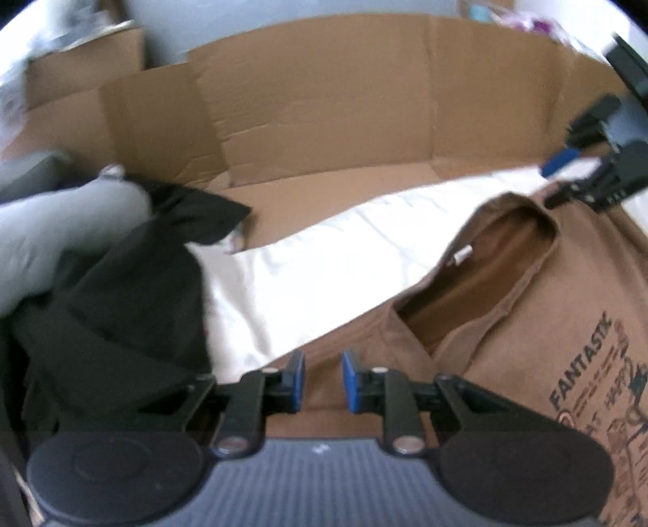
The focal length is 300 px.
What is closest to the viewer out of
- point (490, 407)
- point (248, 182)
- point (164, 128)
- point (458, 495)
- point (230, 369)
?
point (458, 495)

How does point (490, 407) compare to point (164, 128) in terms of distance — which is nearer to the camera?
point (490, 407)

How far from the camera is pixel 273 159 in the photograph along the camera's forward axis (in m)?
0.439

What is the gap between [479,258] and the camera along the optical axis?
0.242 m

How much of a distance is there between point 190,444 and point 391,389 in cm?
6.0

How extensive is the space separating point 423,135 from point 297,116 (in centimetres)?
18.4

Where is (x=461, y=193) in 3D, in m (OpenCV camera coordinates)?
(0.164, -0.109, 0.326)

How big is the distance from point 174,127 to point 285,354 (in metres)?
0.374

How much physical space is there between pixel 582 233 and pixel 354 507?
1.209ft

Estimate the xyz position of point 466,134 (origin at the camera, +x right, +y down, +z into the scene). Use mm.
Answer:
(202, -215, 361)

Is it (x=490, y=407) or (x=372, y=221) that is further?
(x=372, y=221)

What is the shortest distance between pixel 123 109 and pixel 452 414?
0.502 metres

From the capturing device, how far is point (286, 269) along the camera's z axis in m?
0.275

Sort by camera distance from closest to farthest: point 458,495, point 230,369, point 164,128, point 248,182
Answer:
point 458,495 < point 230,369 < point 164,128 < point 248,182

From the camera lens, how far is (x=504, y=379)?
0.601ft

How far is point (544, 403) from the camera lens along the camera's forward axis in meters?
0.164

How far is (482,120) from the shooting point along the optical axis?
336mm

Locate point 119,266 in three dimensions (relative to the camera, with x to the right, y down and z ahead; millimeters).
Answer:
(-163, -14, 196)

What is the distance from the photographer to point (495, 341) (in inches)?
7.95

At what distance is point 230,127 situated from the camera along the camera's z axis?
1.278 ft

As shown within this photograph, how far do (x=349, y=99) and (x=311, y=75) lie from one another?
2.43 inches

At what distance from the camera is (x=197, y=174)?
41.9 centimetres

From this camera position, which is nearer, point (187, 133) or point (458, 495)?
point (458, 495)
